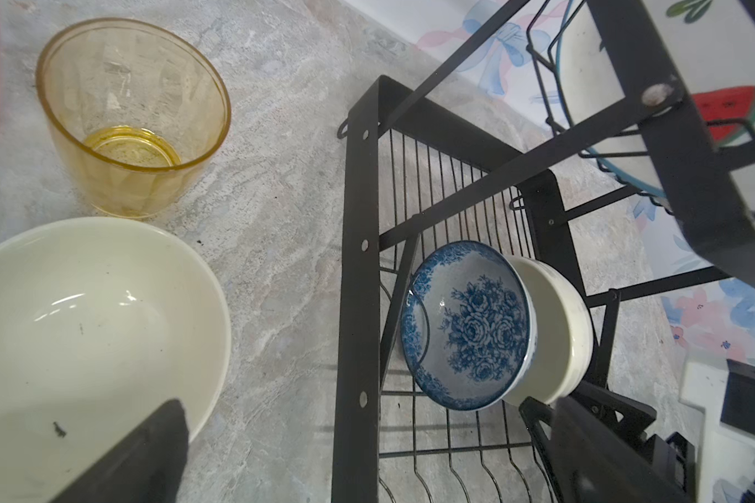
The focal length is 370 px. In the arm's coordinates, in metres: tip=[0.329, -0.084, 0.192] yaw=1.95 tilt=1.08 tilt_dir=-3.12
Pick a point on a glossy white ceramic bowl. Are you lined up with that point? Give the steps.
Glossy white ceramic bowl: at (556, 370)
Going straight down, the gripper lands at: (202, 426)
Offset right in the image ≈ 0.222 m
Offset up in the image ≈ 0.032 m
Image right, in the arm's axes = (cos(yaw), sin(yaw)) = (cos(1.95), sin(1.95)) = (-0.370, 0.929)
Image up, in the arm's axes = (-sin(yaw), cos(yaw)) = (-0.929, -0.370)
Move = offset right × image right + offset up × image up = 0.222 × (-0.370, 0.929) + 0.032 × (-0.929, -0.370) = (-0.112, 0.194) m
New position = tip + move = (0.329, -0.084) + (-0.112, 0.194) = (0.217, 0.110) m
Length of the move = √((-0.112)² + 0.194²) = 0.224 m
Lined up (within 0.02 m)? 0.224 ≥ 0.02, so no
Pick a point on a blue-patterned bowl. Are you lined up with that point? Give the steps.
Blue-patterned bowl: at (468, 319)
Going straight down, the gripper lands at: (202, 426)
Offset right in the image ≈ 0.197 m
Offset up in the image ≈ 0.075 m
Image right, in the arm's axes = (cos(yaw), sin(yaw)) = (cos(1.95), sin(1.95)) = (-0.370, 0.929)
Image up, in the arm's axes = (-sin(yaw), cos(yaw)) = (-0.929, -0.370)
Move = offset right × image right + offset up × image up = 0.197 × (-0.370, 0.929) + 0.075 × (-0.929, -0.370) = (-0.143, 0.155) m
New position = tip + move = (0.329, -0.084) + (-0.143, 0.155) = (0.186, 0.071) m
Length of the move = √((-0.143)² + 0.155²) = 0.211 m
Lined up (within 0.02 m)? 0.211 ≥ 0.02, so no
